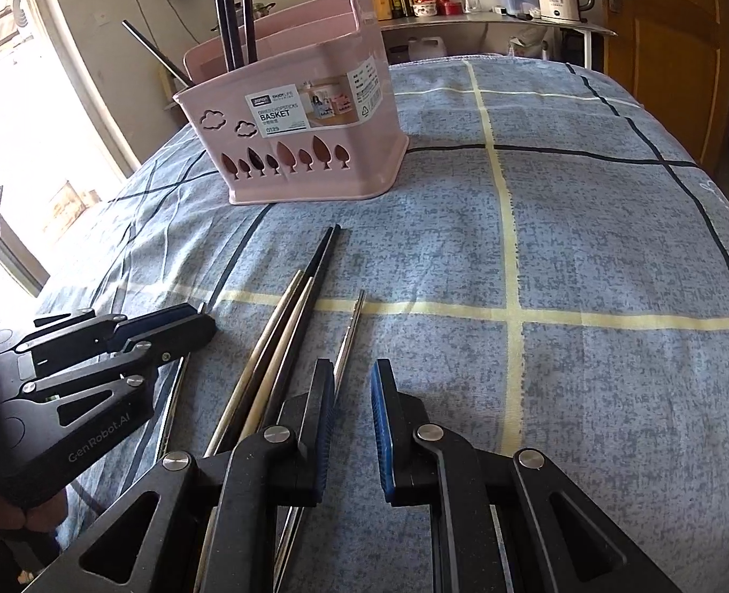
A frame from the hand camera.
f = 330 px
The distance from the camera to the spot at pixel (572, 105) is 25 centimeters.
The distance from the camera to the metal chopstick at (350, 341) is 15 centimeters.
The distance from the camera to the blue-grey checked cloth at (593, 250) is 14 centimeters.
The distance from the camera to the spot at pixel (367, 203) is 21 centimeters.
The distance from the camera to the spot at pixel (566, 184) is 18 centimeters.
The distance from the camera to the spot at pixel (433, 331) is 14 centimeters.
